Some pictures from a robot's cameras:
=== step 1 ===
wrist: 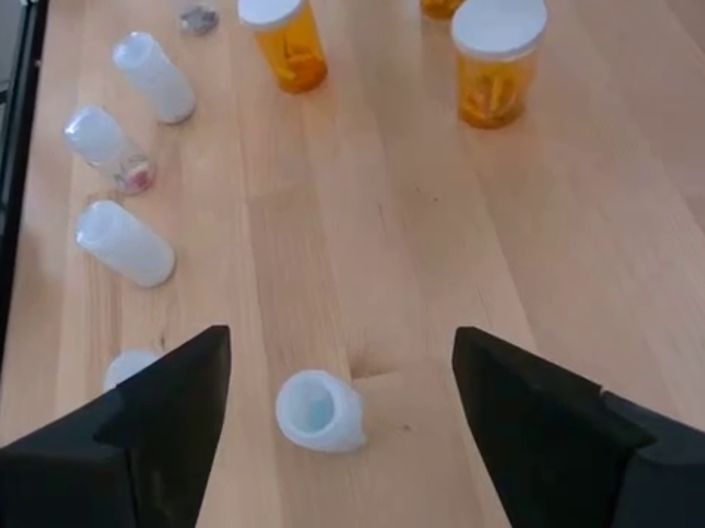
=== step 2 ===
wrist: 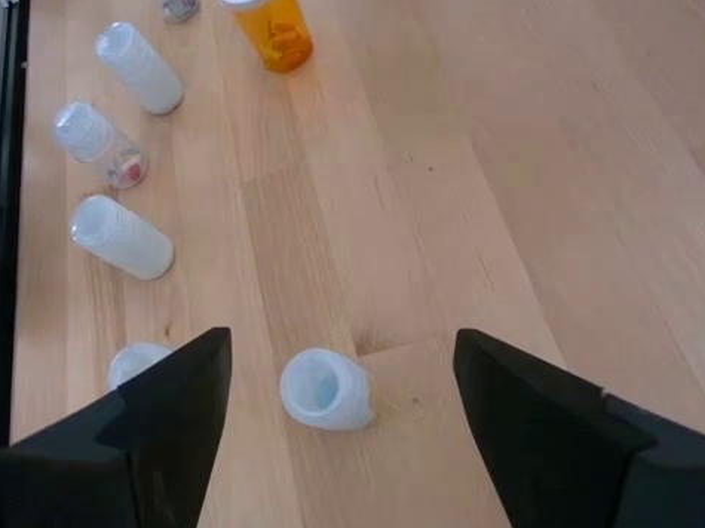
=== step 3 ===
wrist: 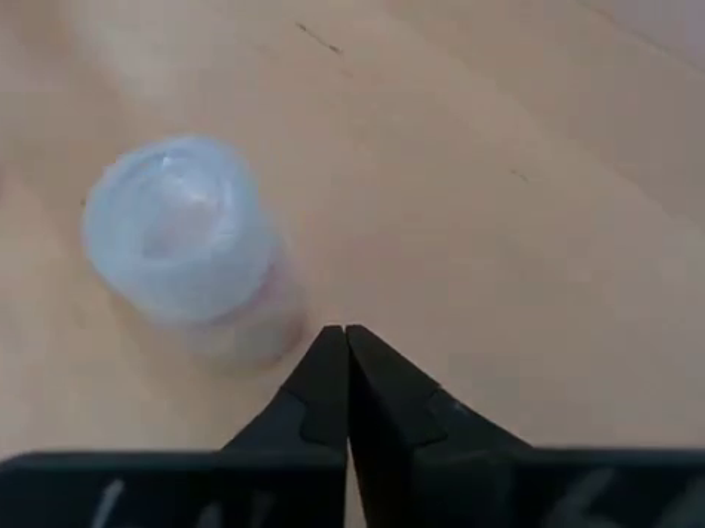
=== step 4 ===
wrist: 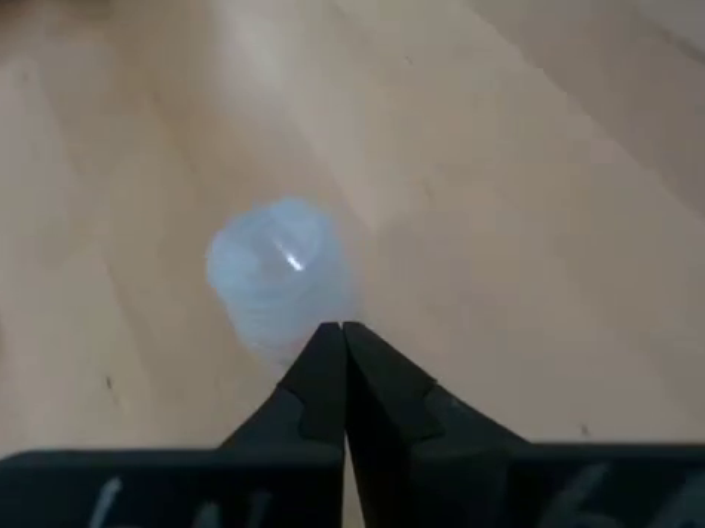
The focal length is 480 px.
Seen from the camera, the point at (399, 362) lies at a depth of 0.087 m.
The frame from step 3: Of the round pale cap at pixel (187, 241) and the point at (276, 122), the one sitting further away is the point at (276, 122).
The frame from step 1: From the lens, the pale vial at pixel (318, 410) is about 0.200 m away.
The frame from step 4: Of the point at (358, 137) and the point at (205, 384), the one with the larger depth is the point at (358, 137).
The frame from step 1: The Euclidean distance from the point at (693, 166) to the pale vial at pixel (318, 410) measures 0.236 m.
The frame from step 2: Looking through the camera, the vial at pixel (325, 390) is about 0.199 m away.
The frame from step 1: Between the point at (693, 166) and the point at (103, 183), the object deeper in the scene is the point at (103, 183).
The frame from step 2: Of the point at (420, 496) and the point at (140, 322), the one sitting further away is the point at (140, 322).
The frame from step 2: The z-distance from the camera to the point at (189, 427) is 0.073 m.
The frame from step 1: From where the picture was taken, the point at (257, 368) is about 0.271 m away.
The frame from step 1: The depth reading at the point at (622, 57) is 0.306 m.
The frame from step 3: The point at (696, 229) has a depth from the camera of 0.145 m.
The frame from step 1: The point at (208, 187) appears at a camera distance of 0.326 m.
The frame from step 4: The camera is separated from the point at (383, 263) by 0.172 m.
